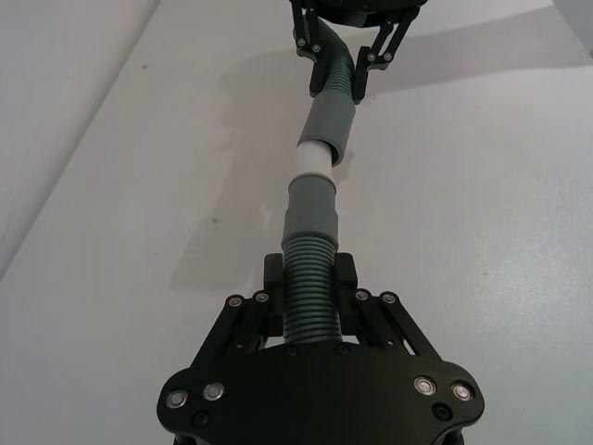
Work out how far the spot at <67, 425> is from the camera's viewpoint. Approximately 17.2cm
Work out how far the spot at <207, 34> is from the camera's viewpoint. Approximately 43.9cm
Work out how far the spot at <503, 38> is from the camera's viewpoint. Approximately 41.8cm
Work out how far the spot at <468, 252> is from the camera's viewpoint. Approximately 24.0cm
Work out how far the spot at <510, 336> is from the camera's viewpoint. Approximately 19.8cm
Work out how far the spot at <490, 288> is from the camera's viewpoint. Approximately 22.0cm
